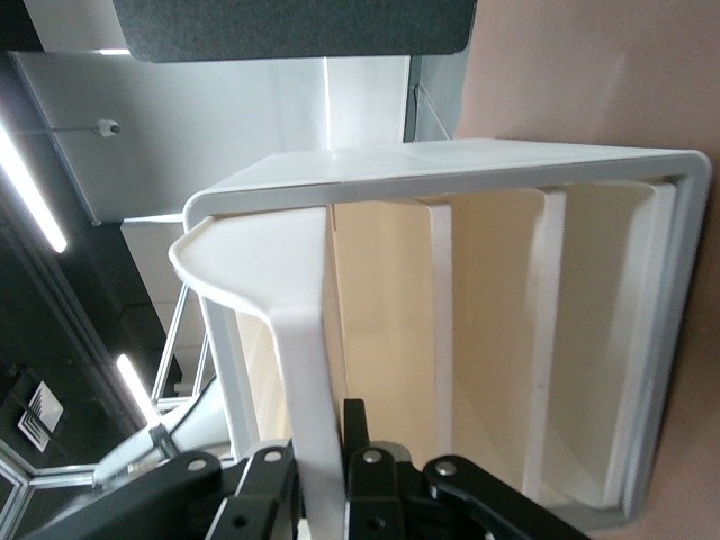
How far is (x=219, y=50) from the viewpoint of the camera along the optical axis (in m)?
2.464

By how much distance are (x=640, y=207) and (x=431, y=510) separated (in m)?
0.242

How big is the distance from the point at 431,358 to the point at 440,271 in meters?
0.064

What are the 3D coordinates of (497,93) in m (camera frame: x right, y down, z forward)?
(0.165, -0.223, 0.534)

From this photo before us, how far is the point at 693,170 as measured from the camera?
24.1 cm

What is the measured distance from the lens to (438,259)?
0.253 m

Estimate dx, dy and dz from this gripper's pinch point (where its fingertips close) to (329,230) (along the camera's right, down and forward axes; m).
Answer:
(-0.006, -0.084, 0.047)

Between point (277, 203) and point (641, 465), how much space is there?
12.40 inches

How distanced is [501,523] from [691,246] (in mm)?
246

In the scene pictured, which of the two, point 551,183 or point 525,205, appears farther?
point 525,205

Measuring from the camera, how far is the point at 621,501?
332 mm

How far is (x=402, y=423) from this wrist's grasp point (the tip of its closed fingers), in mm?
239

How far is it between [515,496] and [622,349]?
0.809 feet

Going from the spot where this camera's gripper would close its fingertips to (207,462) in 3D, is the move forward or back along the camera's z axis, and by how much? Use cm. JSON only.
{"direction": "back", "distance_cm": 5.3}

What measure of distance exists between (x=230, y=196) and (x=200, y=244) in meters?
0.050

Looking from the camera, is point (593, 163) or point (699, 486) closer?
point (593, 163)

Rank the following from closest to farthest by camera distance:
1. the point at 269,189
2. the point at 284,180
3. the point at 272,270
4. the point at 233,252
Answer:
the point at 272,270, the point at 233,252, the point at 269,189, the point at 284,180

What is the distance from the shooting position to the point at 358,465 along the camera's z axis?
11.5 centimetres

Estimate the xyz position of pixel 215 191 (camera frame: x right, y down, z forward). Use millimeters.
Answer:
(-76, -42, 222)

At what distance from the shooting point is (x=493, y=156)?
29.1 centimetres

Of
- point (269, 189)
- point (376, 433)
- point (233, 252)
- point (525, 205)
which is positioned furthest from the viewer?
point (376, 433)

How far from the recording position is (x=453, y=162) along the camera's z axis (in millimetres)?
269

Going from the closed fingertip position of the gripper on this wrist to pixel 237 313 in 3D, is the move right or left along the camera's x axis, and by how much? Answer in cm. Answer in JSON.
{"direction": "left", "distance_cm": 6.1}

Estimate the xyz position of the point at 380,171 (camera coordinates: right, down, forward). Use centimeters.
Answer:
(1.0, -5.9, 25.0)

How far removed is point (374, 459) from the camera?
11.8cm

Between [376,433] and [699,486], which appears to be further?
[376,433]

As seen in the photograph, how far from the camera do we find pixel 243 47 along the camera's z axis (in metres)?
2.471
